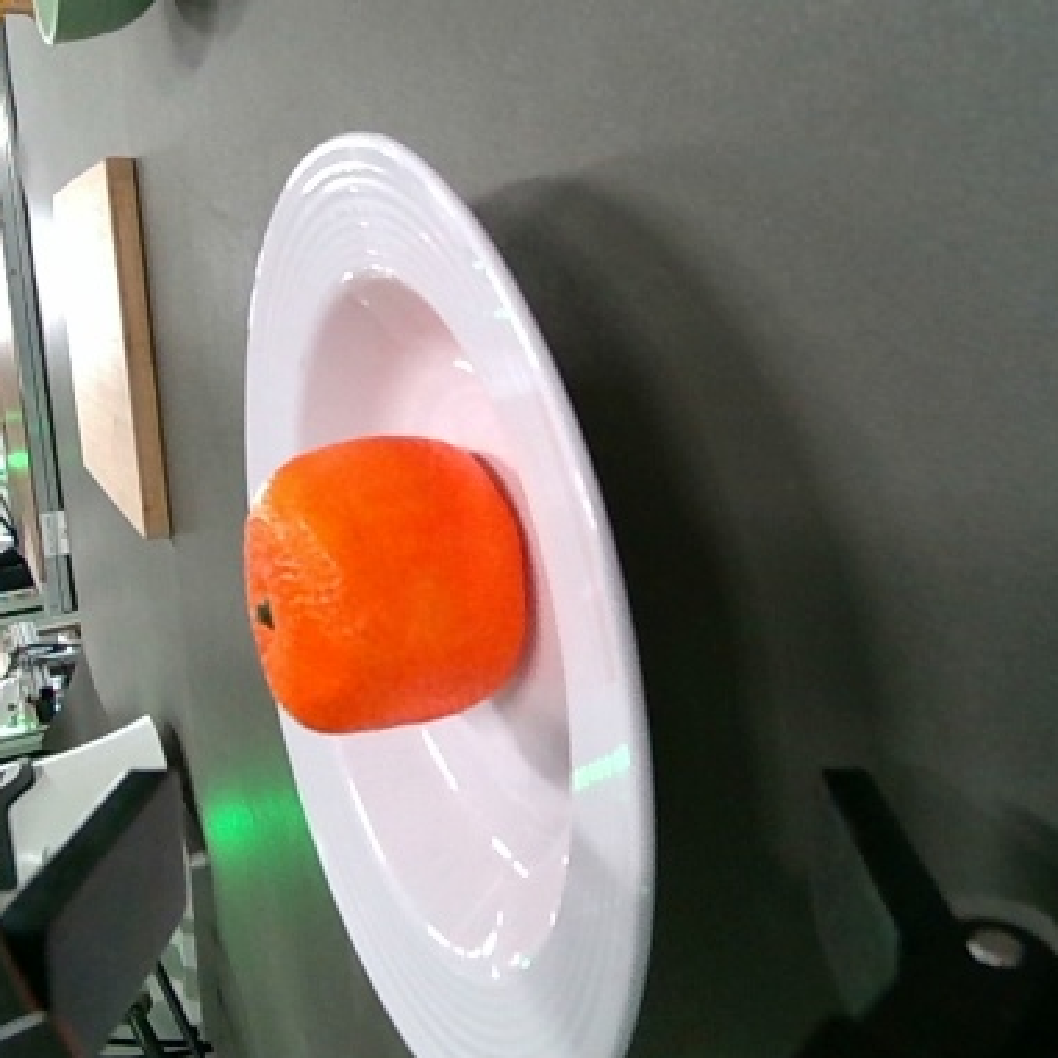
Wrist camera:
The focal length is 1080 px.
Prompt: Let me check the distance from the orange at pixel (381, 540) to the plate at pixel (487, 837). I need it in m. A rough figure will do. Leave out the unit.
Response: 0.08

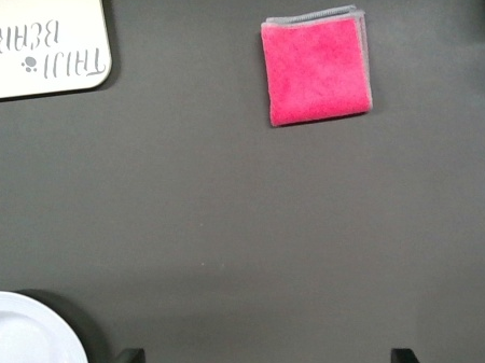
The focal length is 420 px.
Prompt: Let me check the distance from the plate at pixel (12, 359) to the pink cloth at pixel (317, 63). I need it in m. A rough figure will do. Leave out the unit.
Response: 0.58

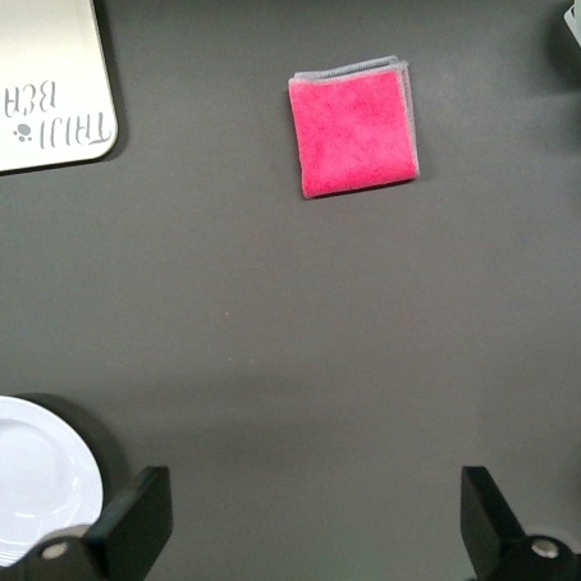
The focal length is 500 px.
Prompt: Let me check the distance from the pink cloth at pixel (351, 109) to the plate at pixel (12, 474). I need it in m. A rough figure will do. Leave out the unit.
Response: 0.58

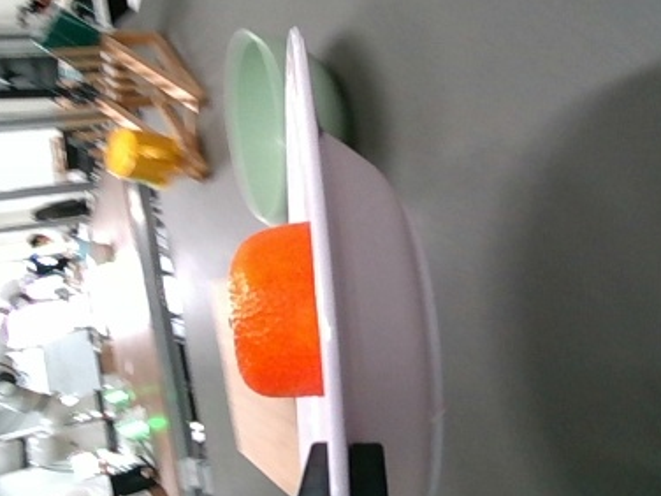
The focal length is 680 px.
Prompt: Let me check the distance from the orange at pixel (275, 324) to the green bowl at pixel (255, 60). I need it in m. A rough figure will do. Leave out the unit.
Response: 0.36

